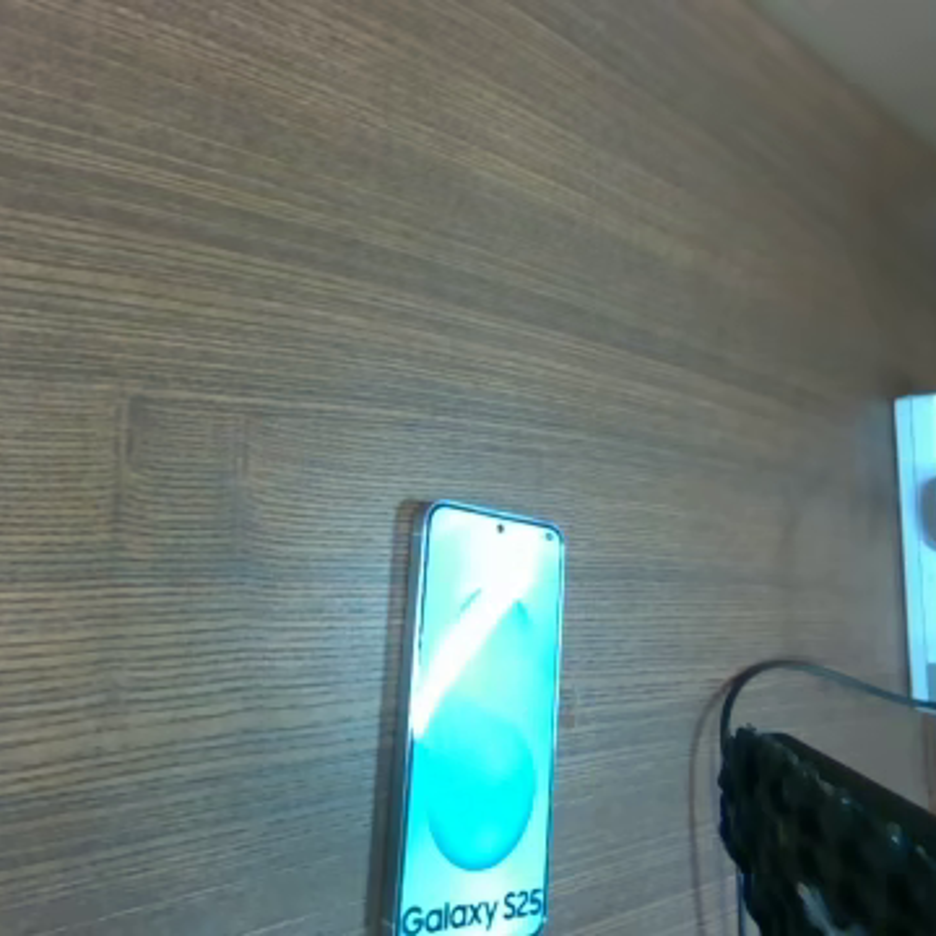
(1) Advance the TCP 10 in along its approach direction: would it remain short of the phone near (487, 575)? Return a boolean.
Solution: False
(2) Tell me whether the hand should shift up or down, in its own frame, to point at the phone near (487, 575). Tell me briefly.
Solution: Go down.
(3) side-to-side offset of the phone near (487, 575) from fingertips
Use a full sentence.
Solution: The arm's lateral step to align the jaws with the phone near (487, 575) is 4.9 cm to the right.
